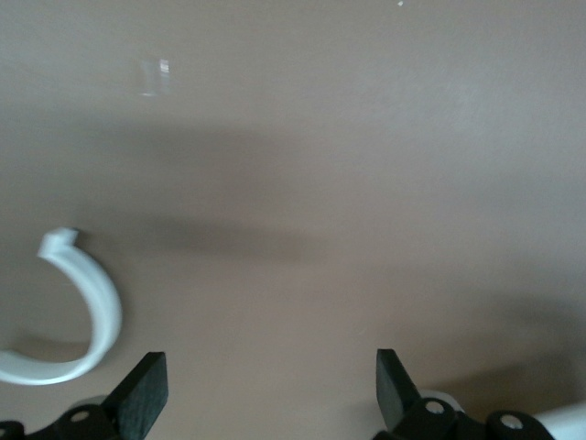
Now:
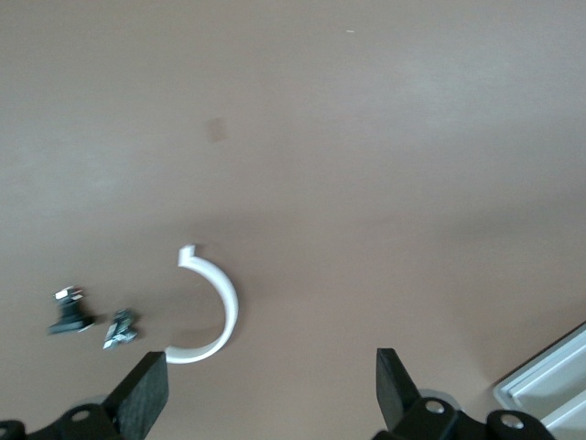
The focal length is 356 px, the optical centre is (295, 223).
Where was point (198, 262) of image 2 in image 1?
[71, 257]
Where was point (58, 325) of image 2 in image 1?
out of view
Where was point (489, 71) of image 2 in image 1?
[557, 136]
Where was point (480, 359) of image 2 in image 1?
out of view
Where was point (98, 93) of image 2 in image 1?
out of view
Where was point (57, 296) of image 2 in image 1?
out of view
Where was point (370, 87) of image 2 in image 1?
[395, 97]
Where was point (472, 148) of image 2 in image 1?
[492, 228]
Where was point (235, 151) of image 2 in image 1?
[172, 118]
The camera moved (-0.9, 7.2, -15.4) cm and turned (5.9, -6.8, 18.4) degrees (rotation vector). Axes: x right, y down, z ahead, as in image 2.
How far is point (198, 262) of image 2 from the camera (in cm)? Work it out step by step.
In image 1: (71, 257)
Lens distortion: small
Without the rotation = (71, 257) rotated by (-5.9, 6.8, -18.4) degrees = (147, 351)
Parallax in y = 351 − 262 = 89 px
Pixels from centre = 351 − 223 = 128 px
Depth = (focal length × move down − pixels from centre × move ahead) ÷ parallax = (356 × 7.2 − 128 × (-15.4)) ÷ 89 = (2563.2 − (-1971.2)) ÷ 89 = 4534.4 ÷ 89 = 50.9 cm
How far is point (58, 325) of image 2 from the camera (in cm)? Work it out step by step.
In image 1: out of view, so can't triangulate
Estimated depth ≈ 52.2 cm
